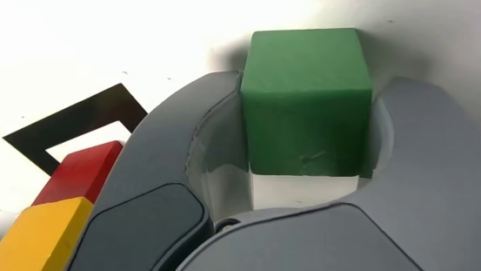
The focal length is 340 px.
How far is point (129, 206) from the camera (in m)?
0.072
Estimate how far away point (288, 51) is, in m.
0.117
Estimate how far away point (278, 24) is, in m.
0.133
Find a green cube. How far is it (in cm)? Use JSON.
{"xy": [306, 100], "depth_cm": 10.0}
